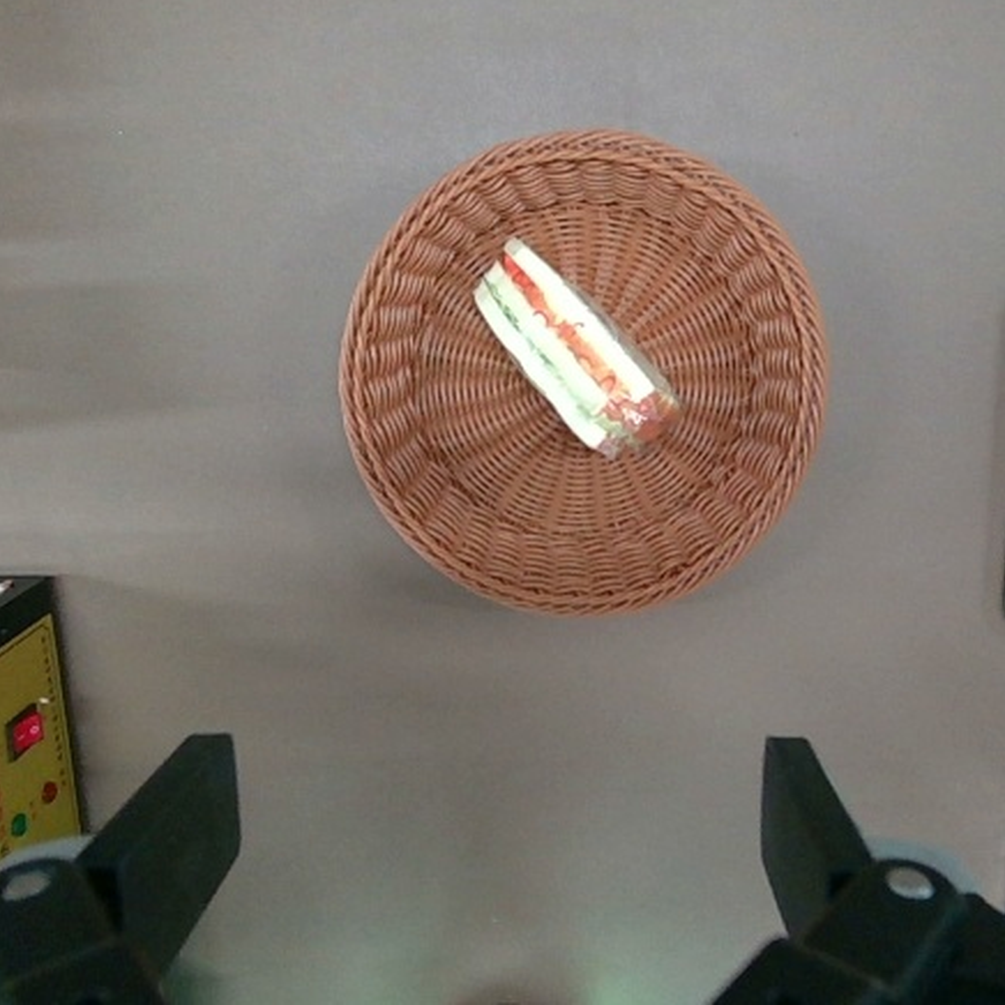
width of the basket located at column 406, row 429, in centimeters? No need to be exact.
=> 29cm
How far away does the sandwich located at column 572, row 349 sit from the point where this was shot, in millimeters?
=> 484mm
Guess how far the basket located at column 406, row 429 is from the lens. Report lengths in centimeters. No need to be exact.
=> 57cm
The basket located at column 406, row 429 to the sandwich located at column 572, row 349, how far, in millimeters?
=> 144mm
